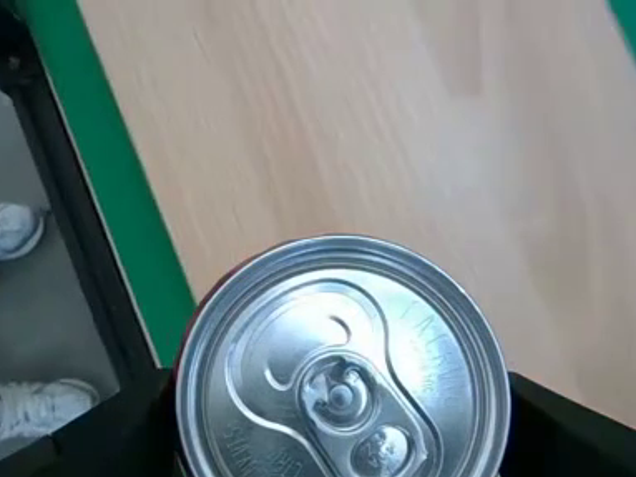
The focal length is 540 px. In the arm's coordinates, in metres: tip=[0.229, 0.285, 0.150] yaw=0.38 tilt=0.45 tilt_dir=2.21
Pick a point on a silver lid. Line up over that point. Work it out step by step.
Silver lid: at (341, 399)
Where the gripper would land: (333, 393)
Offset right in the picture ≈ 0.001 m
Offset up in the picture ≈ 0.001 m
Picture right, in the arm's axes = (cos(yaw), sin(yaw)) = (cos(0.38), sin(0.38)) = (0.929, 0.371)
Picture up, in the arm's axes = (-sin(yaw), cos(yaw)) = (-0.371, 0.929)
Move = offset right × picture right + offset up × picture up = 0.001 × (0.929, 0.371) + 0.001 × (-0.371, 0.929) = (0.001, 0.001) m
New position = tip + move = (0.229, 0.285) + (0.001, 0.001) = (0.230, 0.286) m
Distance to move = √(0.001² + 0.001²) = 0.001 m
Lined up to begin with (within 0.02 m)? 0.001 < 0.02, so yes
